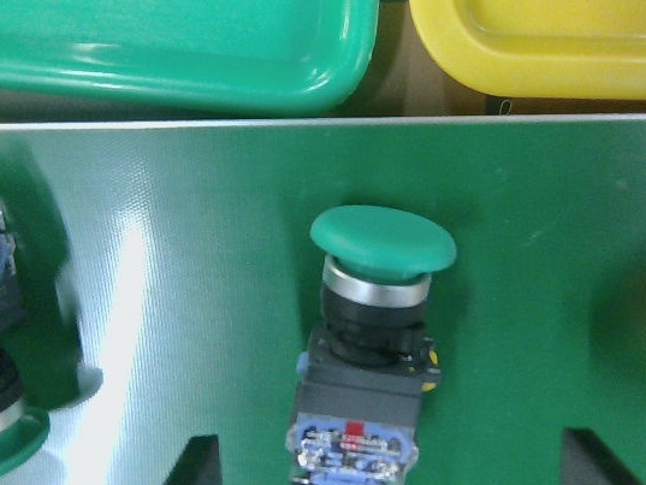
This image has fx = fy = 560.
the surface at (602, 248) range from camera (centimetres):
16.4
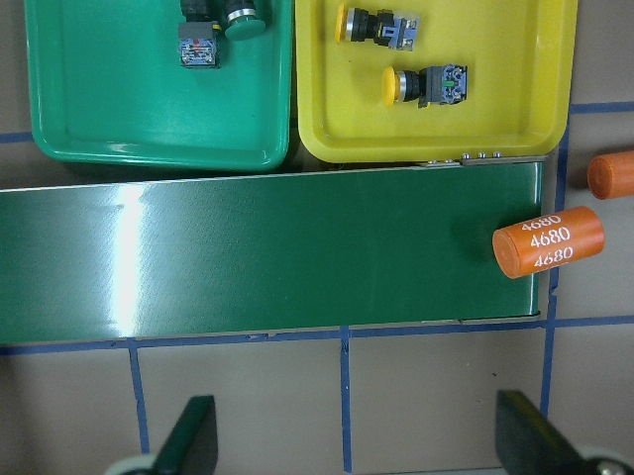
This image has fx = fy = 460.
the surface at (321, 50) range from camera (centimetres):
46.2
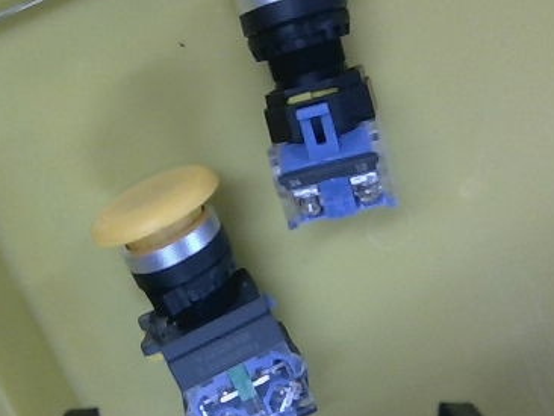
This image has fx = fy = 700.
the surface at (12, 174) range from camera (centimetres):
20.5
